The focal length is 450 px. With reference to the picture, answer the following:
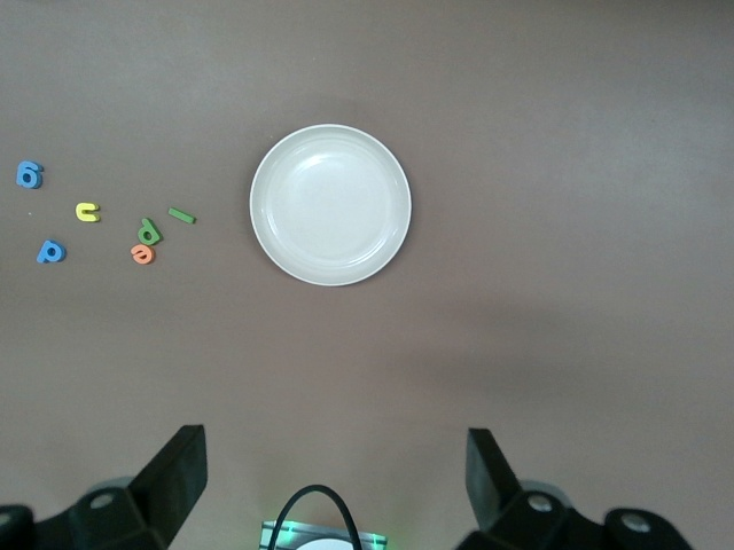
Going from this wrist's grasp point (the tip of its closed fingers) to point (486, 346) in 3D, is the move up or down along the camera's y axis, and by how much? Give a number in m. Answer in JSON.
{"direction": "down", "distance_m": 0.038}

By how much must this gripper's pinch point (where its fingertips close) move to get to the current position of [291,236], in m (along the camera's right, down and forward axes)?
(-0.090, -0.112, 0.411)

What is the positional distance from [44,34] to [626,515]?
27.62 inches

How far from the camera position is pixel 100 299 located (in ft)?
1.96

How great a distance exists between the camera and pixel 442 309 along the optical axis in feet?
1.99

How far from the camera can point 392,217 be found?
0.57 meters

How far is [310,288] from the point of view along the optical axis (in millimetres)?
597

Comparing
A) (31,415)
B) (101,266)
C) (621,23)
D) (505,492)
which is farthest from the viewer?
(31,415)

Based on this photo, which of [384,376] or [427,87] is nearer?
[427,87]

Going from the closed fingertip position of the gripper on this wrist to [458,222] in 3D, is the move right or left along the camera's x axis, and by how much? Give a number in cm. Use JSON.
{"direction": "right", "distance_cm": 12.6}

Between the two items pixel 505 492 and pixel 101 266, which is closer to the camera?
pixel 505 492

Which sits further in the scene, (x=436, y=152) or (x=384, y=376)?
(x=384, y=376)

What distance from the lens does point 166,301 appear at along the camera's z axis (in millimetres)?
598

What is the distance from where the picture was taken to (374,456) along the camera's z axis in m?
0.65

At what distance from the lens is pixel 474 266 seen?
1.950 feet

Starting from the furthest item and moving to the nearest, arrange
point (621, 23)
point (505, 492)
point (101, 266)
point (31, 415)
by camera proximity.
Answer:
point (31, 415) → point (101, 266) → point (621, 23) → point (505, 492)

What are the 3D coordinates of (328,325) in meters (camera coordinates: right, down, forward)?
(-0.057, 0.067, 0.609)

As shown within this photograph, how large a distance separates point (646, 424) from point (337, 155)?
589mm

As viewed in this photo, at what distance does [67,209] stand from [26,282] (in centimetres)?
11.9

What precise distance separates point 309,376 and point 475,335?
0.24 metres

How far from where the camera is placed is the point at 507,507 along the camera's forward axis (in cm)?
10.8

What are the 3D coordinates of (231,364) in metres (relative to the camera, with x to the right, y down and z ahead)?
(-0.194, 0.124, 0.620)

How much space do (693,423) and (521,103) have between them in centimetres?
53.0

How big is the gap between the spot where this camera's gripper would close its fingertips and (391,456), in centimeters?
53.4

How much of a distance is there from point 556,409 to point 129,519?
2.128ft

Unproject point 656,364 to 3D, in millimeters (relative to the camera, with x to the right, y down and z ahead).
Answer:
(410, 126, 629)

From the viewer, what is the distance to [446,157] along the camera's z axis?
56.3cm
